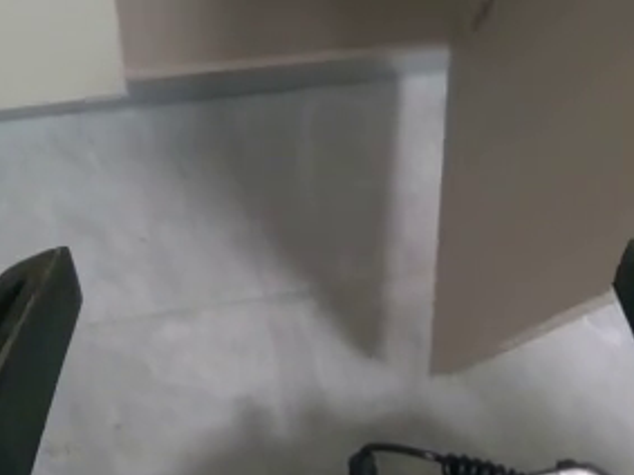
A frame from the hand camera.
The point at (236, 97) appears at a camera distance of 95.1 cm.
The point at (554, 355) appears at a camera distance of 90.8 cm.
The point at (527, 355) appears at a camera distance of 89.2 cm.
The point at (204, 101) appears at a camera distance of 94.0 cm.
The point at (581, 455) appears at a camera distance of 86.7 cm.
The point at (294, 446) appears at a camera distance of 81.3 cm.
